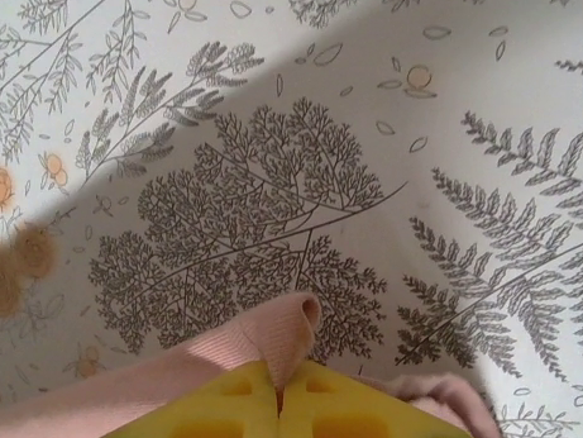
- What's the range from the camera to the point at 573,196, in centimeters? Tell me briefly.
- The point at 573,196 appears at a camera distance of 14.8 centimeters.
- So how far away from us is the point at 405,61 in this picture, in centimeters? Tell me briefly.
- The point at 405,61 has a depth from the camera of 15.9 centimeters.
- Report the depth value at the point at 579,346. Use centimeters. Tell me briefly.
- The estimated depth of the point at 579,346 from the camera is 15.6 centimeters.
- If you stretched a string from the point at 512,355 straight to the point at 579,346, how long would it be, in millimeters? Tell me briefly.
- The straight-line distance between the point at 512,355 and the point at 579,346 is 20 millimeters.
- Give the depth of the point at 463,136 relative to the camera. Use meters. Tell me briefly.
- The camera sees the point at 463,136 at a depth of 0.156 meters.
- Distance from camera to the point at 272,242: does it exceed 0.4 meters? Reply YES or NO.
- NO.
